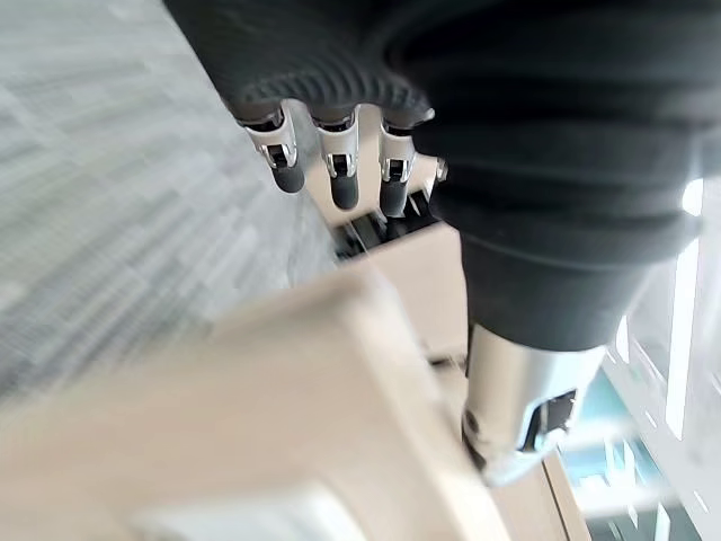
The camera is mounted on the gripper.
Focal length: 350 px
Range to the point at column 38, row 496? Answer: 11.2 cm.
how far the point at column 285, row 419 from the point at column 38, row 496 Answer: 8.8 cm.
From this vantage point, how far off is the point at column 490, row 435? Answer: 7.9 cm.
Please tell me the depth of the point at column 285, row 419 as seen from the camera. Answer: 10.3 cm.
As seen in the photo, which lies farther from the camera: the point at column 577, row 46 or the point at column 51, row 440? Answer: The point at column 51, row 440.
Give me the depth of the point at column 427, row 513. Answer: 9.9 cm.
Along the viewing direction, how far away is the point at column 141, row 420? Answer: 10.8 cm.
